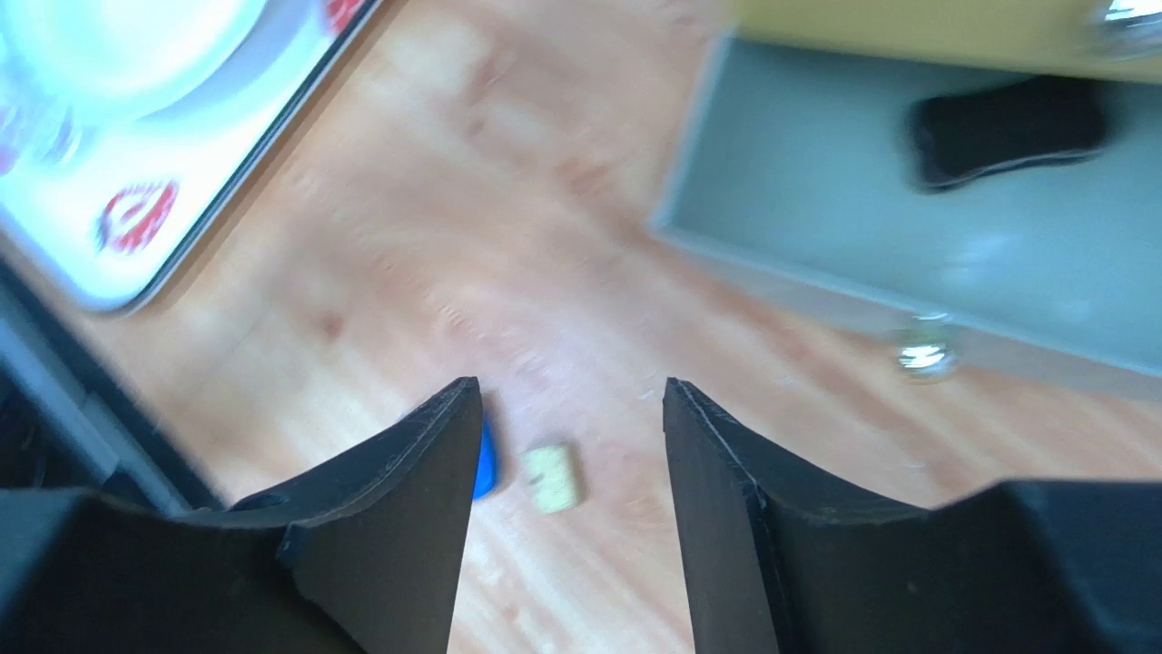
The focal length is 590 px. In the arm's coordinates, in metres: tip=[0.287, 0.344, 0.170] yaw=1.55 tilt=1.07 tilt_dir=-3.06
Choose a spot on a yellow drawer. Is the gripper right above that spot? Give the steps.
Yellow drawer: at (1019, 34)
Spot straight below the gripper: (630, 411)
Gap right in the image ≈ 0.136 m
Gap up in the image ≈ 0.111 m
Image right, in the arm's axes = (cos(yaw), sin(yaw)) = (cos(1.55), sin(1.55)) = (0.021, 1.000)
Image up, in the arm's axes = (-sin(yaw), cos(yaw)) = (-1.000, 0.021)
Move = gap right * image right + gap up * image up = 0.136 * (0.021, 1.000) + 0.111 * (-1.000, 0.021) = (-0.108, 0.138) m
New position = tip + move = (0.287, 0.344) + (-0.108, 0.138) = (0.179, 0.482) m
Distance to move = sqrt((-0.108)^2 + 0.138^2) = 0.175 m
Lined up (within 0.02 m)? 0.175 >= 0.02, so no
